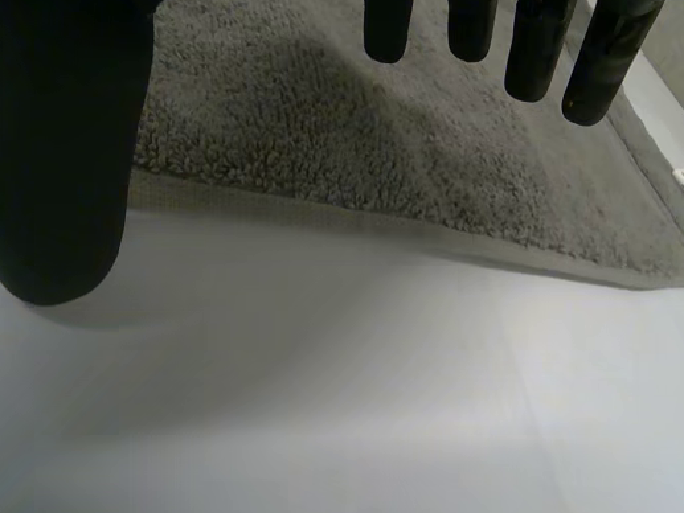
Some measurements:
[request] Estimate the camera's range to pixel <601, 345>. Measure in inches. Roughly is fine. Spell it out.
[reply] Eight inches
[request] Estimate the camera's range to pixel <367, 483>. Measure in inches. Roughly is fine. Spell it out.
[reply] Five inches
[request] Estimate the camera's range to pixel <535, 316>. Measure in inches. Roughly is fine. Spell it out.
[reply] Seven inches
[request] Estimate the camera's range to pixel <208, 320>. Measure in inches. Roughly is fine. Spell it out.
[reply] Five inches
